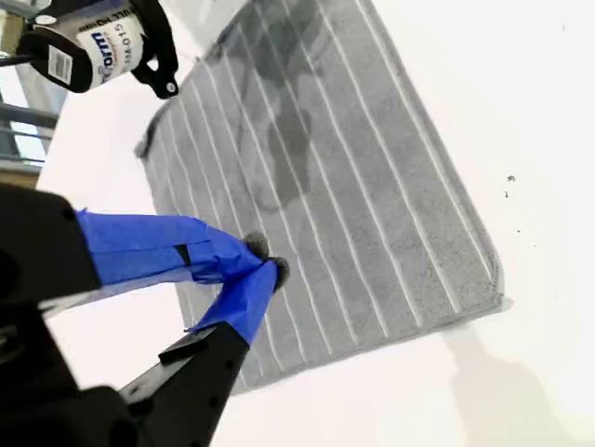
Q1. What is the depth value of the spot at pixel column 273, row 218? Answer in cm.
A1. The spot at pixel column 273, row 218 sits about 34.7 cm away.

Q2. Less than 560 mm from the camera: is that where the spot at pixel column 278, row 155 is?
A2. Yes

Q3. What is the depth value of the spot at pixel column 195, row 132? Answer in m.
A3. I'd estimate 0.434 m.

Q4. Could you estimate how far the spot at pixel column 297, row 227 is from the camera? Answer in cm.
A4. I'd estimate 32.8 cm.

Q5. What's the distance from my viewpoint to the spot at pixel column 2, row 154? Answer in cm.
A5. It's 206.9 cm away.

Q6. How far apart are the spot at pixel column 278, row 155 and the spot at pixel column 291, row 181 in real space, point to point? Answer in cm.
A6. 2.7 cm or so.

